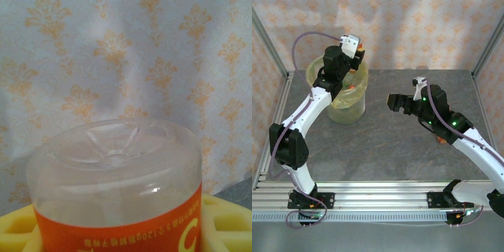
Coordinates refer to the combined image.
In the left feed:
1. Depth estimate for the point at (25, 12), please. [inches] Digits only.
10.0
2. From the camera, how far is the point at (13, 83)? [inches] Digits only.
11.0
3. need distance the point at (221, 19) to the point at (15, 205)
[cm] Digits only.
47.3
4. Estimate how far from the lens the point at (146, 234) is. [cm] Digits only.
5.4
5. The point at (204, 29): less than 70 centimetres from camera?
yes
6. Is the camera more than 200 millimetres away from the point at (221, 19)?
yes
